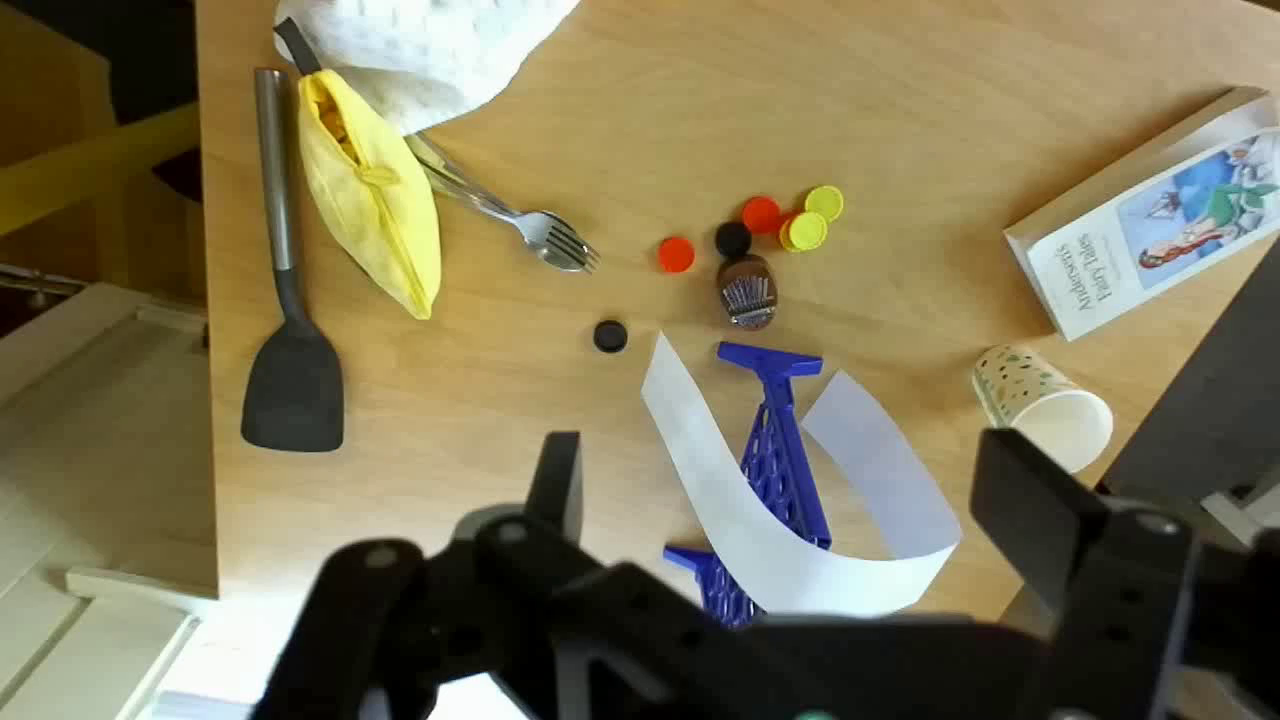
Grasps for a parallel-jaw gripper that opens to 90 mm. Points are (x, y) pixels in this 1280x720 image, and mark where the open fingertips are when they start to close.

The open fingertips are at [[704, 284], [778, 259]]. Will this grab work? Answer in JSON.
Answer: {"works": true}

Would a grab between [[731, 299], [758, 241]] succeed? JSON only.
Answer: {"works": false, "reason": "finger_hits_object"}

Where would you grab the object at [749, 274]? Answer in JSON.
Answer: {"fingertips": [[701, 286], [789, 293]]}

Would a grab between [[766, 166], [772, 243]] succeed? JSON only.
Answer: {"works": false, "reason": "slips"}

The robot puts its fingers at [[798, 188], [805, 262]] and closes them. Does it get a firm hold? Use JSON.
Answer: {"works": true}

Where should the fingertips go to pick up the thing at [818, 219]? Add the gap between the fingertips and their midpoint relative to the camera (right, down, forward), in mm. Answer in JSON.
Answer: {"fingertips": [[801, 253], [803, 196]], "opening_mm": 53, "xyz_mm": [138, -123, 644]}

